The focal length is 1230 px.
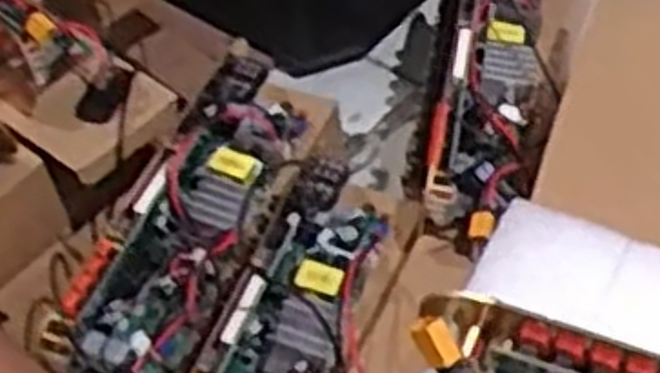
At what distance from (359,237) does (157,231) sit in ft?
0.432

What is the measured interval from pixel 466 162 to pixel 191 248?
0.626 feet

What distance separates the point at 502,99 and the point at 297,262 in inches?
7.98

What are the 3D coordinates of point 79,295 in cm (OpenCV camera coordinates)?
(-15.2, 6.6, 78.9)

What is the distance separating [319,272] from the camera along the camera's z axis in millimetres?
802

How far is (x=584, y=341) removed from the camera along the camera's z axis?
1.451 feet

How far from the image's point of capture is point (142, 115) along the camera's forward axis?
853 millimetres

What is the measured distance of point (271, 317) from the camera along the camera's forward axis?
775 millimetres

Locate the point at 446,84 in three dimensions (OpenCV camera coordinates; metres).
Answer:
(0.080, -0.070, 0.849)

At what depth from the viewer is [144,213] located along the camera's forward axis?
0.833 meters

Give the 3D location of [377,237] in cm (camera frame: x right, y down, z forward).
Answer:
(3.3, 3.4, 84.6)

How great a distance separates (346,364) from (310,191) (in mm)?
118

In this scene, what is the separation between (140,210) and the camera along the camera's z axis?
831mm

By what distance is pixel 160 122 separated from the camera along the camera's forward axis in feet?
2.816

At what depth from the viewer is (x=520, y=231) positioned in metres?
0.534

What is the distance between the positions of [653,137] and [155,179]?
1.082ft

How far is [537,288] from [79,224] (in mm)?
477

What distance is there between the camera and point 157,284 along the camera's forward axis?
32.16 inches
